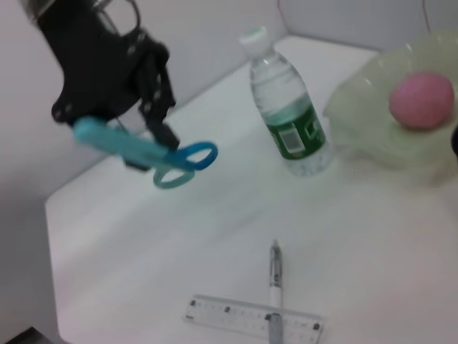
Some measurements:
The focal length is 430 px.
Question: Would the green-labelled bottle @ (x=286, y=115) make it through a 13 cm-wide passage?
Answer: yes

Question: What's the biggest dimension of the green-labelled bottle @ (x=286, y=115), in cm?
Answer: around 18.3 cm

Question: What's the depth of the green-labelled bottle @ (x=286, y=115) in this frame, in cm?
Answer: around 48.4 cm

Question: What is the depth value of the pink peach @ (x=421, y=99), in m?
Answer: around 0.469 m

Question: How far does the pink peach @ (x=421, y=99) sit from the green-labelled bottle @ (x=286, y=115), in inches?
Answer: around 5.7 in

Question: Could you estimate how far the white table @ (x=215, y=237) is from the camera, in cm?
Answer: around 52.2 cm

